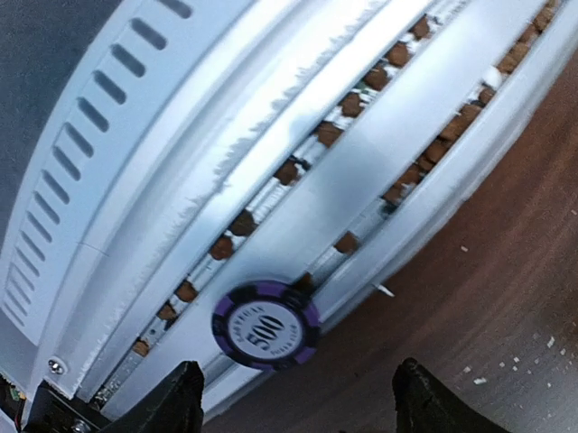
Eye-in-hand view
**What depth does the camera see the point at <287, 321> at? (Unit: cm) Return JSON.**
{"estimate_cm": 10.3}

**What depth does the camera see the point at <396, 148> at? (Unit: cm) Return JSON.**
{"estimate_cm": 9.0}

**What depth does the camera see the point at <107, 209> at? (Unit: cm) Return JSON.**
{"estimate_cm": 9.6}

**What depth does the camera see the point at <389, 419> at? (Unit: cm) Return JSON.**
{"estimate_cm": 12.3}

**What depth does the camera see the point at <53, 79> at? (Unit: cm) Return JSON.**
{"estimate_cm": 8.3}

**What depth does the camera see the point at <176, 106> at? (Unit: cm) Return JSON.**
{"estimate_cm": 8.7}

